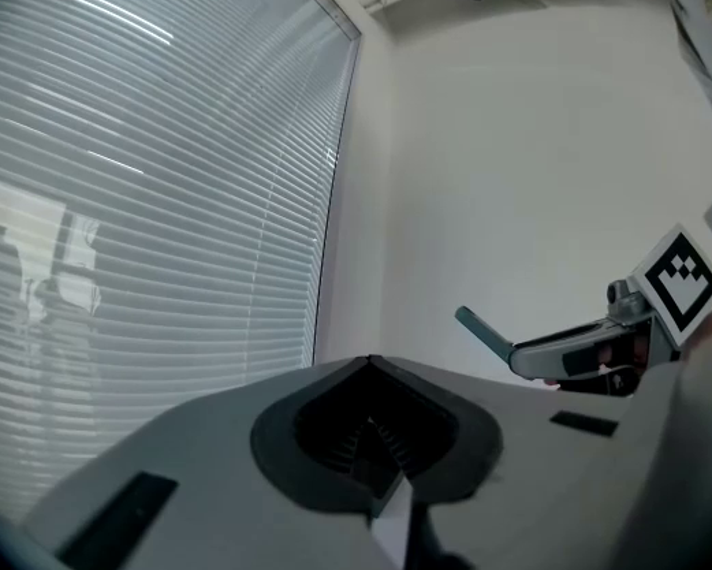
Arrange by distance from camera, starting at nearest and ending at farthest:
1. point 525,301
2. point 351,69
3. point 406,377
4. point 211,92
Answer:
point 406,377 < point 211,92 < point 525,301 < point 351,69

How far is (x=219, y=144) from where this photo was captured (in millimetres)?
287

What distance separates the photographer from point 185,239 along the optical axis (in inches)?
10.80

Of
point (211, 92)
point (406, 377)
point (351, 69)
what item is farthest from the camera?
point (351, 69)

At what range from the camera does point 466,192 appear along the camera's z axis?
1.873 feet

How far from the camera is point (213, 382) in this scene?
0.32 metres

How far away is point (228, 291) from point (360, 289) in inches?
14.18

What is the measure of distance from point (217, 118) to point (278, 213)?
22.8 cm

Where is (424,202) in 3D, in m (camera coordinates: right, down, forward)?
(0.238, -0.282, 0.655)

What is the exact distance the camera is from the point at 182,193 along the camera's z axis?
0.26 meters

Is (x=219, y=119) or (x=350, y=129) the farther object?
(x=350, y=129)

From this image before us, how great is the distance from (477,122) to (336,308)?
81.9 centimetres

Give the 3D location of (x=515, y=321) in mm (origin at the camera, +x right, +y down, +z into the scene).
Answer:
(425, 110, 469)

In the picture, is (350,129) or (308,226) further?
(350,129)

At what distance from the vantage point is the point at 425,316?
2.032 ft

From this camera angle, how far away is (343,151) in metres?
0.54

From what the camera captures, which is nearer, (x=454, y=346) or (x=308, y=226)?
(x=308, y=226)

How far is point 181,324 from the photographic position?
278 millimetres

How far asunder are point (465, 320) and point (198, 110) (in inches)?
20.94

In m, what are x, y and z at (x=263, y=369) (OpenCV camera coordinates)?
(-0.191, 0.178, 0.400)

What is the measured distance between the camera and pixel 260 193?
371mm

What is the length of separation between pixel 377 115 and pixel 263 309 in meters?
0.84

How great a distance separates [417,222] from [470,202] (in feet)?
0.61
